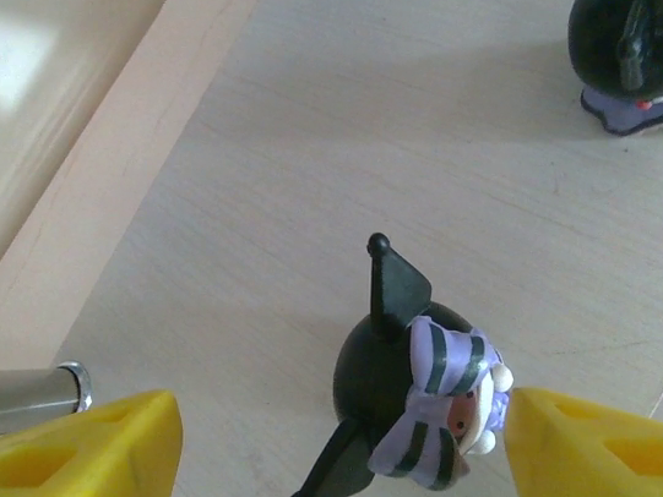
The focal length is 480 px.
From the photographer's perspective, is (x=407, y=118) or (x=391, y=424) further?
(x=407, y=118)

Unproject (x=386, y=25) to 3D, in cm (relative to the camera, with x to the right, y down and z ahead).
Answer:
(2.1, -8.5, 17.9)

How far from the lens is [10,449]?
0.070 metres

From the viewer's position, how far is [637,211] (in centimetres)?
12.7

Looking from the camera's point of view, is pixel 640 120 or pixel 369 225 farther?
pixel 369 225

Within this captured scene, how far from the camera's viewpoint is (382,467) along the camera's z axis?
0.286ft

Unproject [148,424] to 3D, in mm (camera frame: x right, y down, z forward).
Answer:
(-31, 30, 82)

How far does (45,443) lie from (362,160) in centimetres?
12.7

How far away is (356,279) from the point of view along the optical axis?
0.160m

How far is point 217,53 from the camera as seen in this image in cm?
31.4

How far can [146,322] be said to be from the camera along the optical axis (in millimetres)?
198

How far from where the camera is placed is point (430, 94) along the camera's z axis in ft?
0.537

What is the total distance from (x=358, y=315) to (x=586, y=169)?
0.081 metres

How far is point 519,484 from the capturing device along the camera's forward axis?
9.0 centimetres

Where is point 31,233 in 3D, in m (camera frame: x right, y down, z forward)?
(-0.225, -0.012, 0.359)

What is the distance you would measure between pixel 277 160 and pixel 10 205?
28.5cm

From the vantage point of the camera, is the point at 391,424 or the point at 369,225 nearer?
the point at 391,424

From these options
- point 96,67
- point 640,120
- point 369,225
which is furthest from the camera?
point 96,67

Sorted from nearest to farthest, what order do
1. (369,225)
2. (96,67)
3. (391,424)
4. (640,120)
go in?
(391,424) < (640,120) < (369,225) < (96,67)

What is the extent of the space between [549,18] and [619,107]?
4.4cm

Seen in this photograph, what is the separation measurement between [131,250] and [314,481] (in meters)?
0.155

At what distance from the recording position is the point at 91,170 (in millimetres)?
345

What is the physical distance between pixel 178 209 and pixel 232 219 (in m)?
0.031
